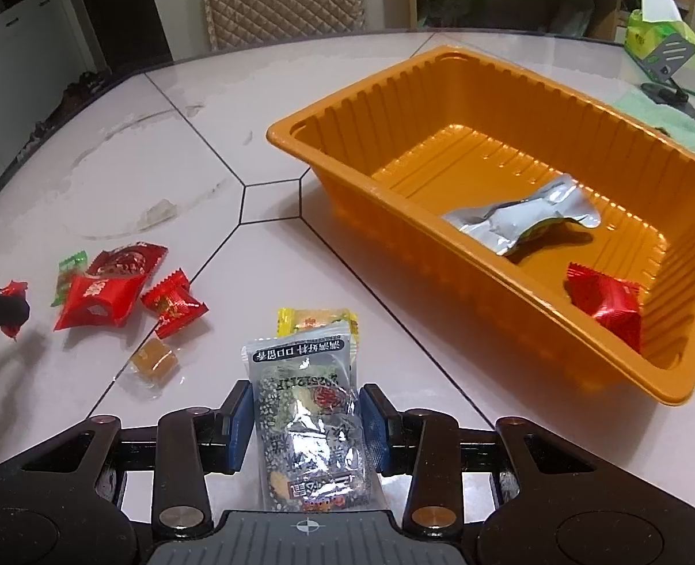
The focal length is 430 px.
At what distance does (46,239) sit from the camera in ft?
1.042

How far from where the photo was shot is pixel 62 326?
9.12 inches

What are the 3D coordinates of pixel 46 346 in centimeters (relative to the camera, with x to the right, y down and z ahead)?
(-20.9, 4.4, 24.5)

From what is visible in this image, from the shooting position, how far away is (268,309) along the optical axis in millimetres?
254

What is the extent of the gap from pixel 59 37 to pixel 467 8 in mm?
2523

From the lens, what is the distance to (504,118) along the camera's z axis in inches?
12.96

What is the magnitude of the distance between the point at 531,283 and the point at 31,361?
0.309 meters

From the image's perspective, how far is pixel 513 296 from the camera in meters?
0.199

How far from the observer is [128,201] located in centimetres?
33.5

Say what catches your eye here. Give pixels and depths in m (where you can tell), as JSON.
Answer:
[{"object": "yellow packet", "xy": [317, 321]}, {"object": "orange tray", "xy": [481, 69], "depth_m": 0.323}, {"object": "big red packet", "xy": [100, 297], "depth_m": 0.228}, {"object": "silver packet", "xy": [521, 219], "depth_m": 0.249}, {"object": "red candy", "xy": [604, 303], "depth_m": 0.195}, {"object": "clear-wrapped brown sweet", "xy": [155, 361]}]

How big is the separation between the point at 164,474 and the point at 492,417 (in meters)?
0.177

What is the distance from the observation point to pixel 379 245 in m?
0.280

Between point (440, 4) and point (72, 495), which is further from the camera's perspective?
point (440, 4)

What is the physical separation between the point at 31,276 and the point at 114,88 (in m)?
0.377

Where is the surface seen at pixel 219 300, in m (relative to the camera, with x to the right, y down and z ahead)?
(-0.079, 0.011, 0.260)

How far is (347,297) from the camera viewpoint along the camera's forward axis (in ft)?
0.838

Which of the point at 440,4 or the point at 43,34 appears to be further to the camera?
the point at 43,34

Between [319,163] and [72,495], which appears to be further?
[319,163]
